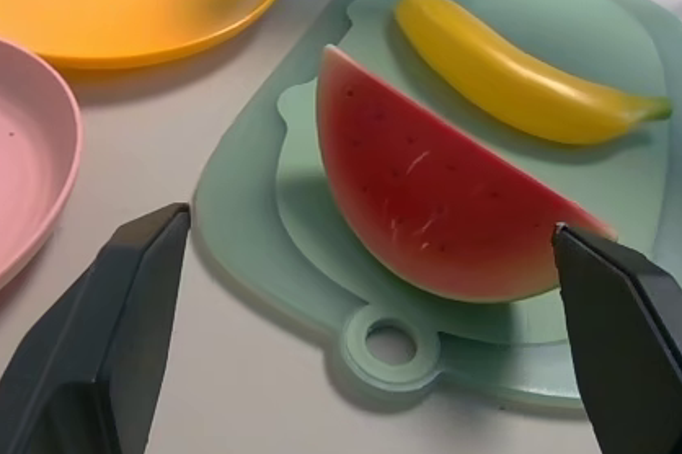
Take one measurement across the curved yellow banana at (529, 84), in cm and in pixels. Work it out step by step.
Physical size ≈ 13.6 cm
Endpoints: (401, 26), (628, 129)
Apparent size = √((628 - 401)² + (129 - 26)²) = 249 px
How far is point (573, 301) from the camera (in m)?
0.12
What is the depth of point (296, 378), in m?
0.24
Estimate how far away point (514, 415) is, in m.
0.23
